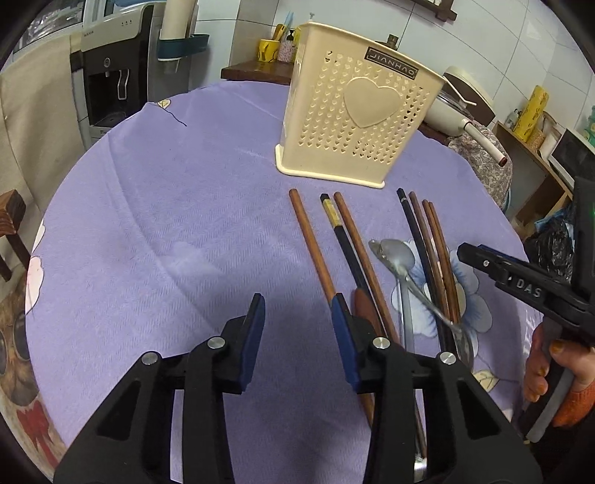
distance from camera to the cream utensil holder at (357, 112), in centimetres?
18cm
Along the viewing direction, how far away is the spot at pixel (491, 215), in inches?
12in
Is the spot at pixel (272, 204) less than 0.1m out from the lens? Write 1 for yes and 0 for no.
0
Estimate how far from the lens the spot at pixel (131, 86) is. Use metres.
0.42m
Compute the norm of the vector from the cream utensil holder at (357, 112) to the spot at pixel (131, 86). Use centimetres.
67cm
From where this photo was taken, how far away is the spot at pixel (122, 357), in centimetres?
9cm
